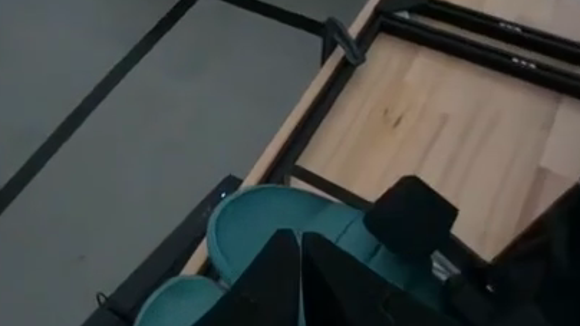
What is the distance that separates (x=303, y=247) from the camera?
0.319 ft

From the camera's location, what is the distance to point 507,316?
23.4 cm

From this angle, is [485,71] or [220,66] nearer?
[485,71]

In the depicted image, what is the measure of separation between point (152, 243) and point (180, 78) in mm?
663

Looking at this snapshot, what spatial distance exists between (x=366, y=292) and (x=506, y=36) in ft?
2.142

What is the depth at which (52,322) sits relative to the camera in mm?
1265

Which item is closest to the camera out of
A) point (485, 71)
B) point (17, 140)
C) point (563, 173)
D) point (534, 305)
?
point (534, 305)

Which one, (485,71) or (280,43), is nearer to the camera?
(485,71)

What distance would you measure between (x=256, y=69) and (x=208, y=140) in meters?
0.347

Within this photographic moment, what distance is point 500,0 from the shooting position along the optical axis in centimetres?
68.0

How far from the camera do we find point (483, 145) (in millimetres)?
569

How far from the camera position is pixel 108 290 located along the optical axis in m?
1.312

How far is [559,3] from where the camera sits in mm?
674

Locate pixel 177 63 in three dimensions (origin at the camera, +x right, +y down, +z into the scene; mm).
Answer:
(-436, -380, 1772)

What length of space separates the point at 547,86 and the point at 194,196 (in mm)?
1087

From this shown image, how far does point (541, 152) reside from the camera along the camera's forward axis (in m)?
0.562

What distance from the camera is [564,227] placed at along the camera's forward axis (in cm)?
22.8

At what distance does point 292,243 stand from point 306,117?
49.1 cm

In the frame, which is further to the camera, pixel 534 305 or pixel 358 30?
pixel 358 30

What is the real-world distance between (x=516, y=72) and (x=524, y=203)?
185mm

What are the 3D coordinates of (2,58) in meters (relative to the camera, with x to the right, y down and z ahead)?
(-1.174, -0.428, 1.815)

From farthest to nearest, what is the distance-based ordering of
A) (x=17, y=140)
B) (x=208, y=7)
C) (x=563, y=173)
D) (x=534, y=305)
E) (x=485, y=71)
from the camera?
1. (x=208, y=7)
2. (x=17, y=140)
3. (x=485, y=71)
4. (x=563, y=173)
5. (x=534, y=305)

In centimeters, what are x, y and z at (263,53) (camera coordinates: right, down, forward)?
(-10.5, -41.5, 178.2)
